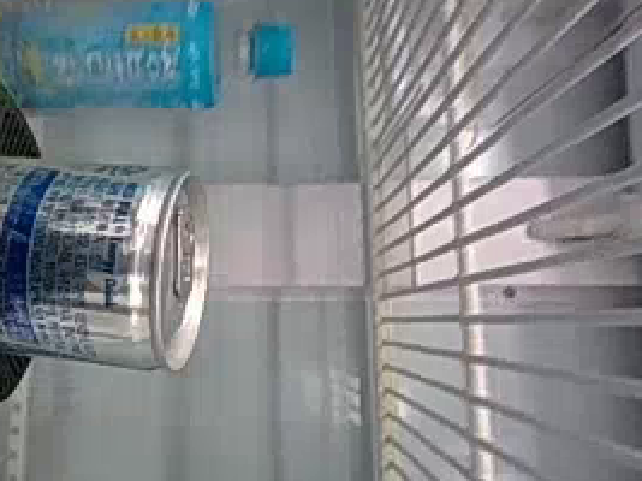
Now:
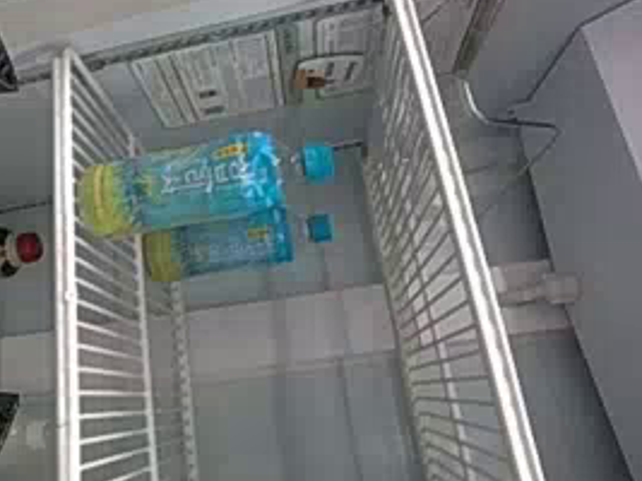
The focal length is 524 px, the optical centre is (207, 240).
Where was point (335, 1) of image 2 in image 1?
out of view
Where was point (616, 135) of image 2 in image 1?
out of view
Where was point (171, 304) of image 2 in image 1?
hidden
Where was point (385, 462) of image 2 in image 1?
[319, 457]
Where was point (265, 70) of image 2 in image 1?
out of view
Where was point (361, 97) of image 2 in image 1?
out of view
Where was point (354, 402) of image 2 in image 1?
[286, 361]
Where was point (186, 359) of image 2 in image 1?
hidden
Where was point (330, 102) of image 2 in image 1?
out of view
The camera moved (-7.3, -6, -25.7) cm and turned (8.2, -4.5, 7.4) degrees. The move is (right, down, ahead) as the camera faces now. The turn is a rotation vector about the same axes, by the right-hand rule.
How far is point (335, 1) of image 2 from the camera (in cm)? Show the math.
Same point in image 1: out of view, so can't triangulate
Depth by eye: about 44.3 cm
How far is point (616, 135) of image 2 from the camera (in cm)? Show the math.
Same point in image 1: out of view, so can't triangulate
Depth by eye: about 48.0 cm
